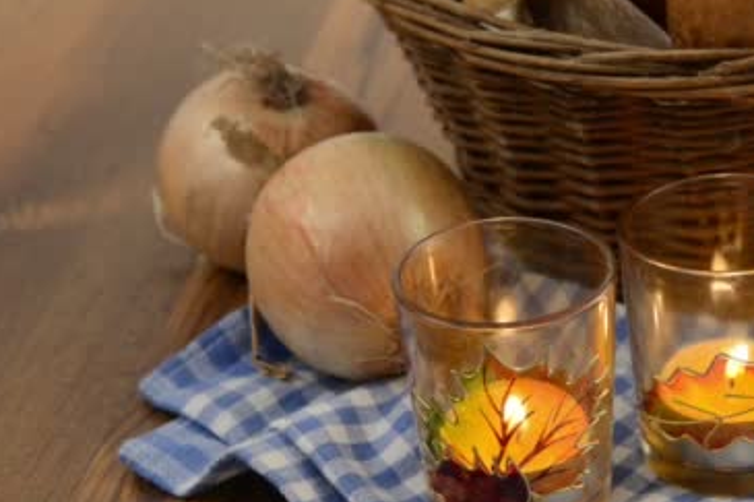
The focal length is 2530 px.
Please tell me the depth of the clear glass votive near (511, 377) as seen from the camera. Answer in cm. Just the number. 62.7
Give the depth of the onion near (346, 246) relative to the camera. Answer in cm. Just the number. 69.2
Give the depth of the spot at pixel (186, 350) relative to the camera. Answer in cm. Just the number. 72.0
